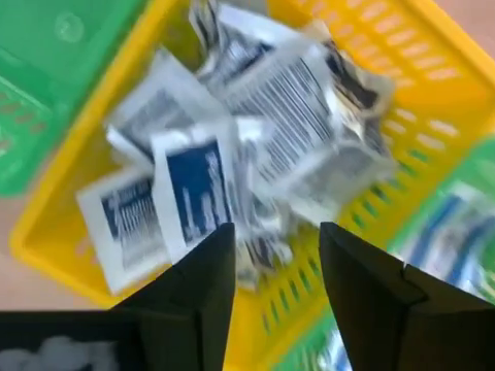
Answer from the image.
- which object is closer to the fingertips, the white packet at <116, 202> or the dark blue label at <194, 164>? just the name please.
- The dark blue label.
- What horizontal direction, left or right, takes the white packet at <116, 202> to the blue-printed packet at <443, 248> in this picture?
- Right.
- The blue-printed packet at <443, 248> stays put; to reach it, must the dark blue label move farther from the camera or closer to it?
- Farther.
